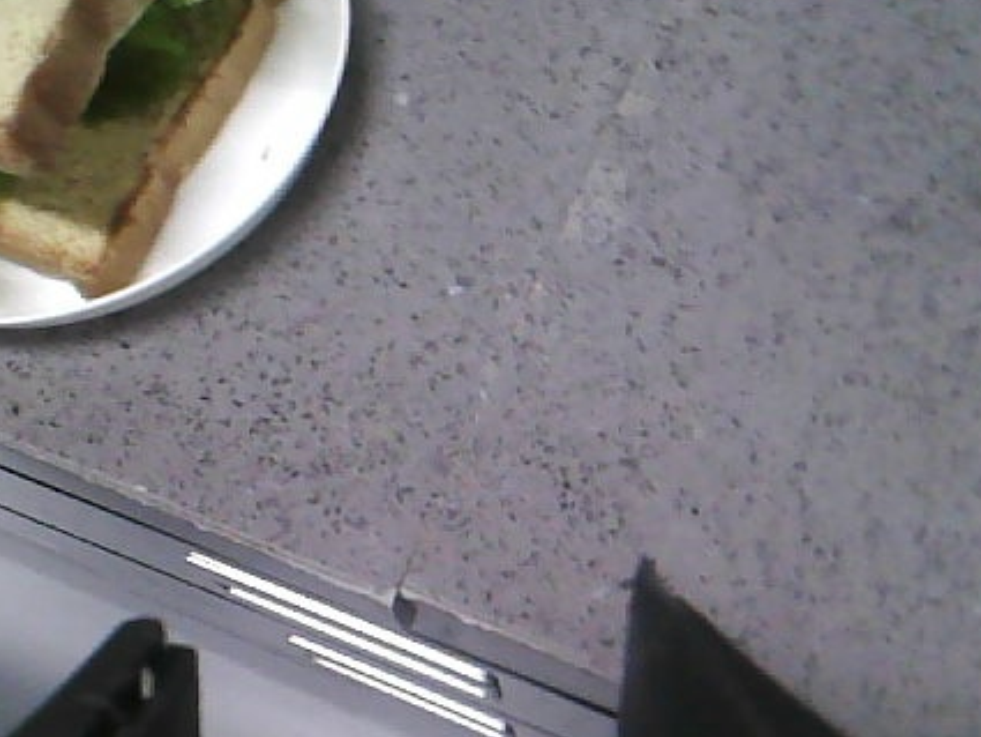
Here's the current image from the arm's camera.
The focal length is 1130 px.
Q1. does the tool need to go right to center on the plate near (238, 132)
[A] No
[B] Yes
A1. A

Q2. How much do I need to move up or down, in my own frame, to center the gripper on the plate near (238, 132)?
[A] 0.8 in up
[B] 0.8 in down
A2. A

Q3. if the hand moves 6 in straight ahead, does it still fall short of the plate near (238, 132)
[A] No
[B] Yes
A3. B

